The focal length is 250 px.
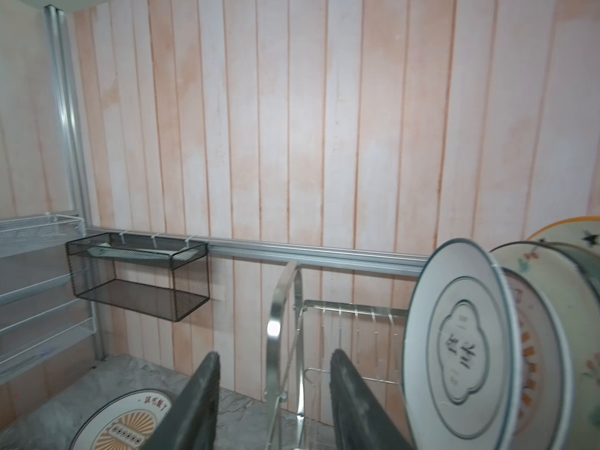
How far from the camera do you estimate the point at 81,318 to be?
0.614 meters

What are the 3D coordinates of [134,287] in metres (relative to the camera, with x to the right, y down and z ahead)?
(-0.429, 0.151, 0.610)

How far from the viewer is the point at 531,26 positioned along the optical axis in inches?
15.66

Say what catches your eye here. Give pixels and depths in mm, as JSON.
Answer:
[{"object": "dish rack", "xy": [272, 330], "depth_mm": 232}]

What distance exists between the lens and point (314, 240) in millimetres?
543

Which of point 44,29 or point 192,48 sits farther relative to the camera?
point 44,29

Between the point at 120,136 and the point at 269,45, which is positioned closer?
the point at 269,45

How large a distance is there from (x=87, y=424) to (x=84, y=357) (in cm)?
27.5

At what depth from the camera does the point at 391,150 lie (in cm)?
47.7

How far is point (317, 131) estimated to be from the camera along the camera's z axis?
1.671 ft

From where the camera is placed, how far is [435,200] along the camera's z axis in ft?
1.541

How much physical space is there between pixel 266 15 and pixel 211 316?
0.664m

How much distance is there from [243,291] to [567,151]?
24.35 inches

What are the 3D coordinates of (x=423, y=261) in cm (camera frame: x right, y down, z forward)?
(20.3, 5.6, 44.5)

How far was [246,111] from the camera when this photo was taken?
54.3 centimetres

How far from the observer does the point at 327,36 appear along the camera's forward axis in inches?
18.82

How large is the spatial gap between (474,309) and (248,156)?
1.538 ft

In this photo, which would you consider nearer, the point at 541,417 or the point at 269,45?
the point at 541,417
